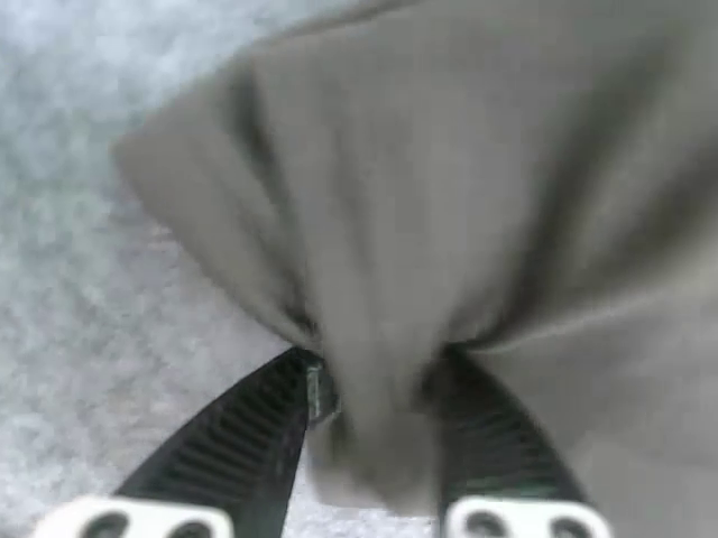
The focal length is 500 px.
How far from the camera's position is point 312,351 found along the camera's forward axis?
121 mm

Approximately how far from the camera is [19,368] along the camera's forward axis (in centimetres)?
12.8

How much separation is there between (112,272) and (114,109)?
0.120 feet

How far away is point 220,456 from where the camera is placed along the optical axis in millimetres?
88

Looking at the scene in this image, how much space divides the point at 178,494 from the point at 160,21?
0.256 ft

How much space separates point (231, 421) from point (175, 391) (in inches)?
1.64

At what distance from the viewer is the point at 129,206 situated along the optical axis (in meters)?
0.102

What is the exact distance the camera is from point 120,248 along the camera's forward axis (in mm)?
108

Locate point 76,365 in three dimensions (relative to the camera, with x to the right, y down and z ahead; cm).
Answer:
(-7.3, 2.4, 12.7)

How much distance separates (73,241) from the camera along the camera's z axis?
108mm

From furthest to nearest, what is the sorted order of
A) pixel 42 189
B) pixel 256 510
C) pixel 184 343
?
pixel 184 343, pixel 42 189, pixel 256 510

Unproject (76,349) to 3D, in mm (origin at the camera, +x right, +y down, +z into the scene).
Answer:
(-71, 19, 124)

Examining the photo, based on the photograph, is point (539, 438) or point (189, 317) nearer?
point (539, 438)

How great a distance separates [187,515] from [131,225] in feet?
0.194

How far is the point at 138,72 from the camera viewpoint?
0.090 metres

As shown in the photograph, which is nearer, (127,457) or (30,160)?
(30,160)

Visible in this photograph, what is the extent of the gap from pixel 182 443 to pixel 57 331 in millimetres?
55

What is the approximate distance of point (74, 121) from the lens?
9.4cm

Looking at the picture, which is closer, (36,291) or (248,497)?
(248,497)

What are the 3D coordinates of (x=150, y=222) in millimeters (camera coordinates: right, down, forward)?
(-44, -10, 103)

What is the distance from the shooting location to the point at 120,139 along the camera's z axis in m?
0.097

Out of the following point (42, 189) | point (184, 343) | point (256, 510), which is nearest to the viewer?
point (256, 510)
